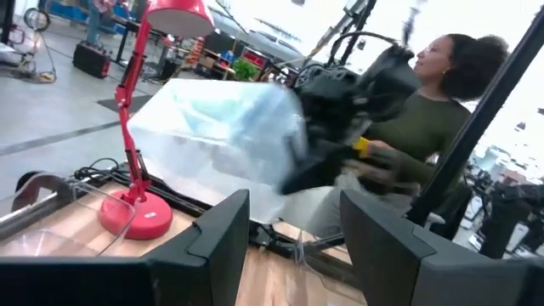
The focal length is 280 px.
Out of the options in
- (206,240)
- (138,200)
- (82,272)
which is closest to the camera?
(82,272)

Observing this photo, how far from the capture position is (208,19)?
0.52m

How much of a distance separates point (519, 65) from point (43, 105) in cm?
380.0

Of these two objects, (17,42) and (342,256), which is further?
(17,42)

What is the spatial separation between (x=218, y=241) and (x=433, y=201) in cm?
71.6

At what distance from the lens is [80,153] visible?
7.927 ft

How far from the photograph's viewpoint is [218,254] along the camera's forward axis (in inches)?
2.43

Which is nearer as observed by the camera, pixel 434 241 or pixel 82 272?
pixel 82 272

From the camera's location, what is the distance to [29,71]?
3465 millimetres

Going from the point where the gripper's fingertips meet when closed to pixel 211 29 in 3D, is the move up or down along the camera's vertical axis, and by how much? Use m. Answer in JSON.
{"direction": "up", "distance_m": 0.269}

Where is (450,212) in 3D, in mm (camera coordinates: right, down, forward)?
(1551, 505, 2388)

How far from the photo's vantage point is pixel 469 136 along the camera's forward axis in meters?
0.62

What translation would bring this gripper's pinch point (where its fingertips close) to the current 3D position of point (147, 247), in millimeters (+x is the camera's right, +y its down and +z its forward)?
(-261, 165, 434)

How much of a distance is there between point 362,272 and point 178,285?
0.06 metres

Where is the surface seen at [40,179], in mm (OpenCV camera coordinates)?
(-447, 47, 521)

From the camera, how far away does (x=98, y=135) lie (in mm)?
2855

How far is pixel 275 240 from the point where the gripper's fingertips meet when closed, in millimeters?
652

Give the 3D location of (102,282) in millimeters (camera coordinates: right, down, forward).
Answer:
(-21, 16, 34)

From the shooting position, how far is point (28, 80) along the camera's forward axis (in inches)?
130.82

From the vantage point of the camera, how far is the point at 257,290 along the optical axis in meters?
0.57

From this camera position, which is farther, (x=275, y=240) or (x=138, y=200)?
(x=275, y=240)

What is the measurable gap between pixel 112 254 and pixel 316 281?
46.5 cm

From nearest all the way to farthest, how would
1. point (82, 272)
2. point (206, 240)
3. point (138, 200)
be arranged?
point (82, 272), point (206, 240), point (138, 200)

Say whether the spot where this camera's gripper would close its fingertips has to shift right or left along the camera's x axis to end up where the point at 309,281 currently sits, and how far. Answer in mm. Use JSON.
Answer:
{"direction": "right", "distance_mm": 79}

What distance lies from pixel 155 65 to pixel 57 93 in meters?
2.38

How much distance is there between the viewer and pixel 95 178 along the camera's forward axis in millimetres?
638

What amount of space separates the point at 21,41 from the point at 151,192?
445.5 centimetres
